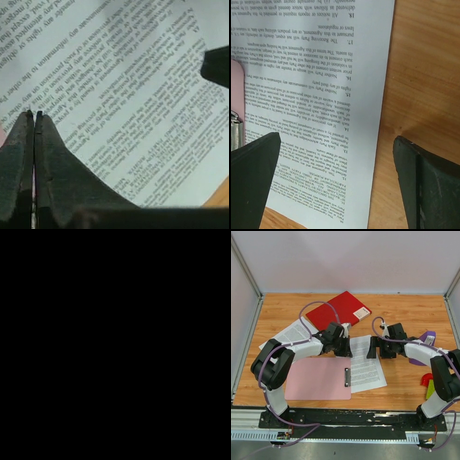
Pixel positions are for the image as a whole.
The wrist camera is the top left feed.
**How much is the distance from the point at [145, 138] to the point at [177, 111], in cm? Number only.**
2.6

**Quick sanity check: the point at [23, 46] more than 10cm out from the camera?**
Yep

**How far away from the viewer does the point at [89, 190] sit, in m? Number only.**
0.083

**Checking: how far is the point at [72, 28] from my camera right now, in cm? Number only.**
17.5

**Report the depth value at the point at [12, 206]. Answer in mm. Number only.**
69

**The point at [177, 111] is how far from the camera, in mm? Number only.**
244

